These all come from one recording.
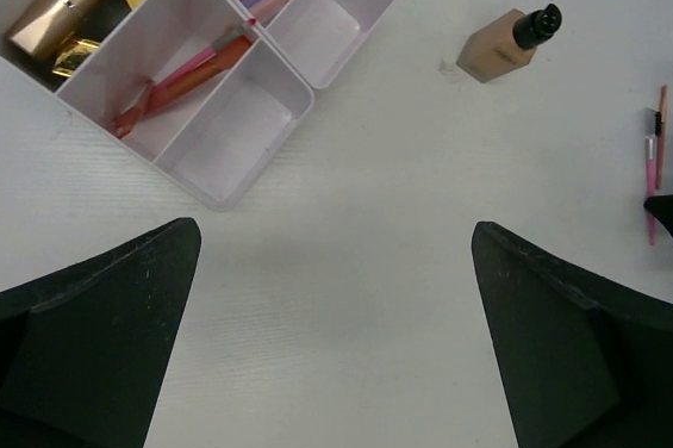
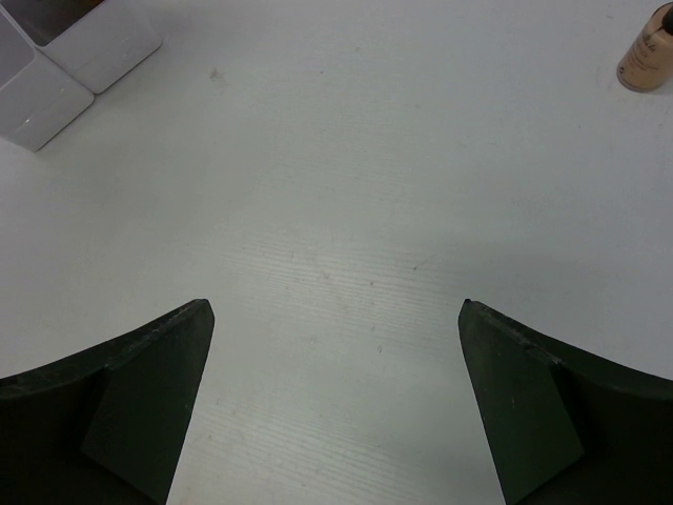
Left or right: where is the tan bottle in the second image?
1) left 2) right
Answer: 2
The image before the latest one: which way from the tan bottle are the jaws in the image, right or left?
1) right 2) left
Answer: 2
